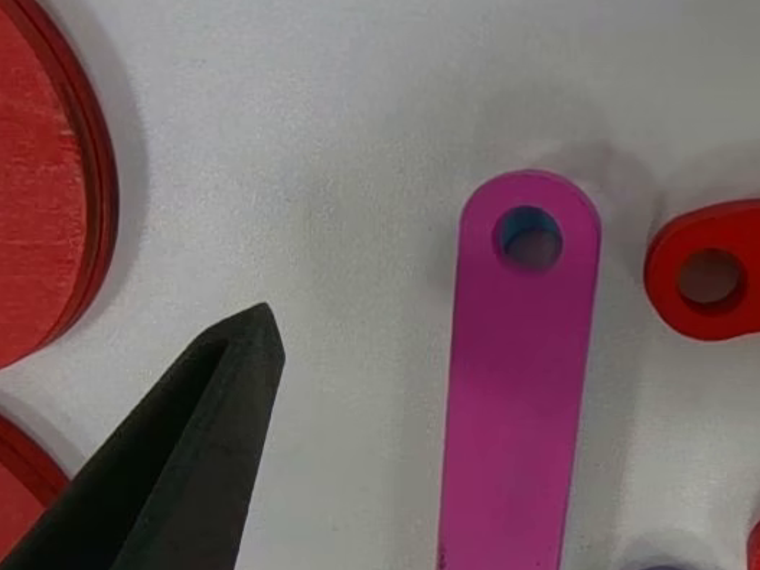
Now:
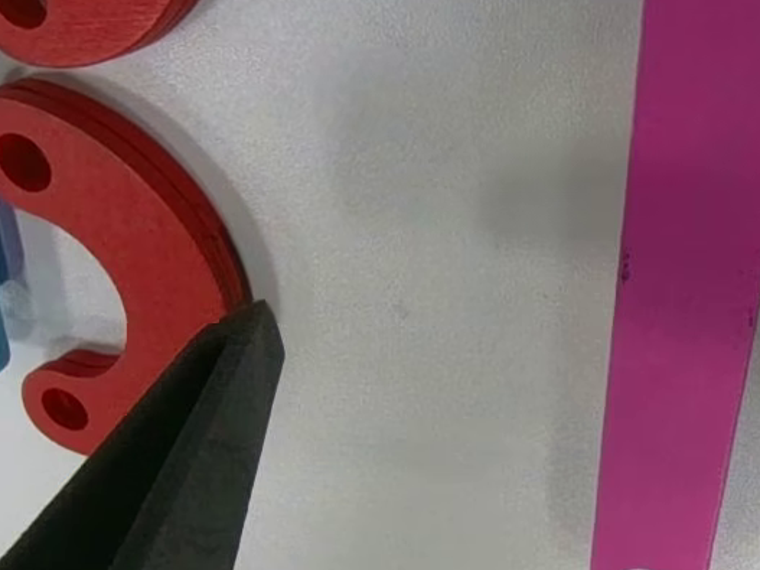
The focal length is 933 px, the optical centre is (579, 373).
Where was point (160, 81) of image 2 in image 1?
[36, 391]
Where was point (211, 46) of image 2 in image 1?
[83, 359]
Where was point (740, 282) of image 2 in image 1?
[539, 567]
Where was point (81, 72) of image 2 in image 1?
out of view
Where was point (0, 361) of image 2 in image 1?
out of view
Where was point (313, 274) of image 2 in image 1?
hidden
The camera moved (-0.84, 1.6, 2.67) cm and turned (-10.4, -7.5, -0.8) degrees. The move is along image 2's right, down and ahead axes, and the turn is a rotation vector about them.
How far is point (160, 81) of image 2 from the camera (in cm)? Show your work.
Same point in image 1: (36, 391)
Lens distortion: small
With the camera's turn undone = (36, 391) rotated by (10.4, 7.5, 0.8) degrees = (184, 218)
Disparity in y = 218 − 81 = 137 px
Pixels from centre = 218 − 373 = -155 px
Depth = (focal length × move down − pixels from centre × move ahead) ÷ disparity = (933 × 1.6 − (-155) × 2.67) ÷ 137 = (1492.8 − (-413.85)) ÷ 137 = 1906.65 ÷ 137 = 13.9 cm
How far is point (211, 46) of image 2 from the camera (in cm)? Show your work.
Same point in image 1: (83, 359)
Lens distortion: small
With the camera's turn undone = (83, 359) rotated by (10.4, 7.5, 0.8) degrees = (224, 187)
Disparity in y = 187 − 46 = 141 px
Pixels from centre = 187 − 373 = -186 px
Depth = (focal length × move down − pixels from centre × move ahead) ÷ disparity = (933 × 1.6 − (-186) × 2.67) ÷ 141 = (1492.8 − (-496.62)) ÷ 141 = 1989.42 ÷ 141 = 14.1 cm
